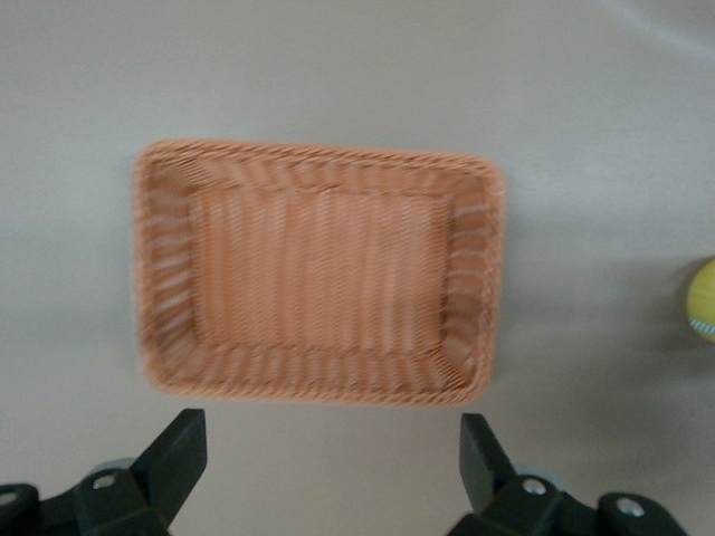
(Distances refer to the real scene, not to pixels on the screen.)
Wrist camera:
How far would I have to move to get from the spot at (455, 92) to the spot at (141, 126) in a straight line? Reply in plain English.
Measured point to point, the spot at (455, 92) and the spot at (141, 126) are 32.7 centimetres apart.
Point to the brown wicker basket.
(318, 274)
Let me know the depth of the tape at pixel (581, 416). Reply in plain English.
I can't spot any tape.
